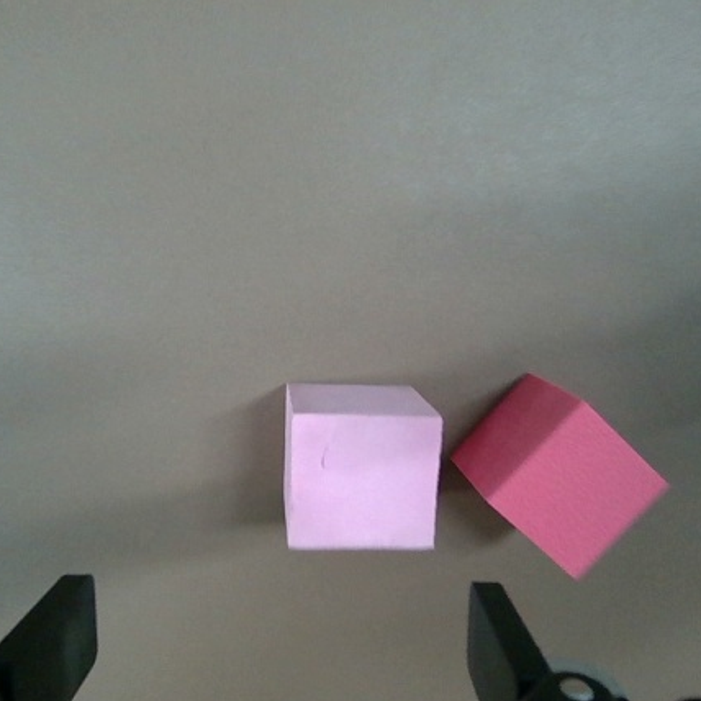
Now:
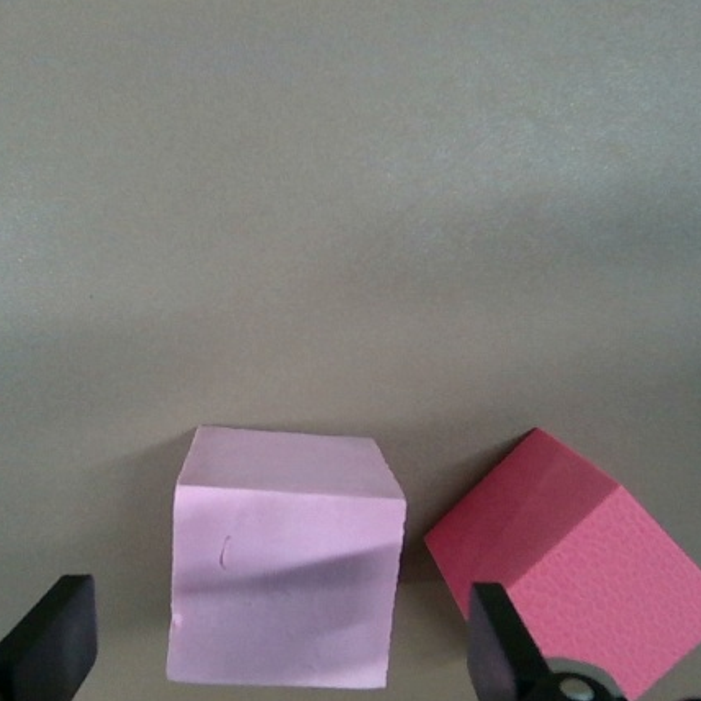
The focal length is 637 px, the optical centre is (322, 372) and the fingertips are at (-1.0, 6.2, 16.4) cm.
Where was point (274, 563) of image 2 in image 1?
[357, 463]
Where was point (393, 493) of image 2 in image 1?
[433, 414]
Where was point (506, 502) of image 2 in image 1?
[508, 424]
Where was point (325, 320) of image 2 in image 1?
[373, 302]
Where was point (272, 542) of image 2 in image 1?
[356, 449]
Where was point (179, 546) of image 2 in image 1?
[295, 453]
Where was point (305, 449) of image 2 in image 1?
[366, 393]
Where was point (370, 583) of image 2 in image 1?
[421, 475]
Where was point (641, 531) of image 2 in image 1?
[601, 433]
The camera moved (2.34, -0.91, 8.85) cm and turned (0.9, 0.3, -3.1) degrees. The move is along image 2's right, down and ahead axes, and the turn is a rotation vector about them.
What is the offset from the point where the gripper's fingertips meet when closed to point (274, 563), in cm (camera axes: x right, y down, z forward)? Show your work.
In image 1: (357, 463)
Lens distortion: small
Without the rotation = (357, 463) rotated by (-0.9, -0.3, 3.1) degrees = (348, 475)
Parallax in y = 475 - 563 = -88 px
Pixels from centre = 475 - 372 = 103 px
Depth = (focal length · move down - pixels from centre · move ahead) / parallax = (637 · (-0.91) - 103 · 8.85) / (-88) = (-579.67 - 911.55) / (-88) = -1491.22 / (-88) = 16.9 cm
Right of the camera = (x - centre x) · depth / focal length = (274 - 322) · 16.9 / 637 = -1.3 cm
Down from the camera = (y - centre y) · depth / focal length = (563 - 372) · 16.9 / 637 = 5.1 cm
Offset = (right, down, depth) - fingertips = (-1.3, 5.1, 16.9) - (-1.0, 6.2, 16.4) = (-0.3, -1.1, 0.5) cm
Is that point where the fingertips would close? maybe
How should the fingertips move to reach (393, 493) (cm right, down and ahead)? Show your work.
In image 1: (433, 414)
Lens distortion: small
Without the rotation = (433, 414) rotated by (-0.9, -0.3, 3.1) degrees = (427, 430)
Parallax in y = 430 - 493 = -63 px
Pixels from centre = 430 - 372 = 58 px
Depth = (focal length · move down - pixels from centre · move ahead) / parallax = (637 · (-0.91) - 58 · 8.85) / (-63) = (-579.67 - 513.3) / (-63) = -1092.97 / (-63) = 17.3 cm
Right of the camera = (x - centre x) · depth / focal length = (393 - 322) · 17.3 / 637 = 1.9 cm
Down from the camera = (y - centre y) · depth / focal length = (493 - 372) · 17.3 / 637 = 3.3 cm
Offset = (right, down, depth) - fingertips = (1.9, 3.3, 17.3) - (-1.0, 6.2, 16.4) = (2.9, -2.9, 0.9) cm
Is that point where the fingertips would close? no
